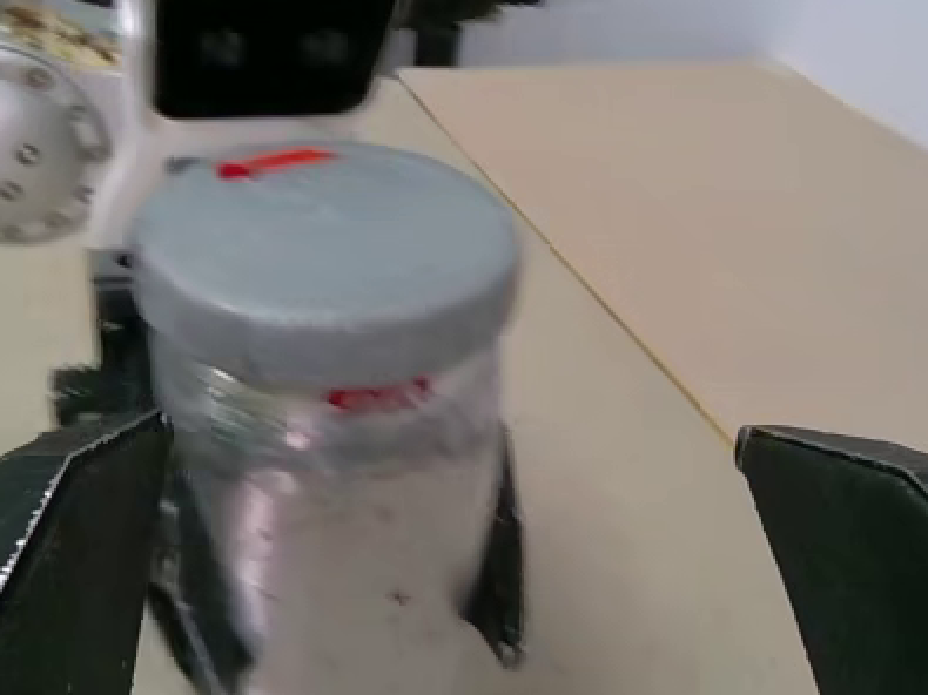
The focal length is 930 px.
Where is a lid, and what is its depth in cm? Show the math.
Position in the image: (323, 264)
Endpoints: (135, 265), (518, 265)
Size in the image = 518 - 135 = 383 px
True size: about 4.9 cm
Distance = focal length * true size / size in the image = 930 * 4.9 / 383 = 11.9 cm
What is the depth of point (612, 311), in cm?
49.8
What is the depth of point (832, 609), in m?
0.08
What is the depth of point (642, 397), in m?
0.44
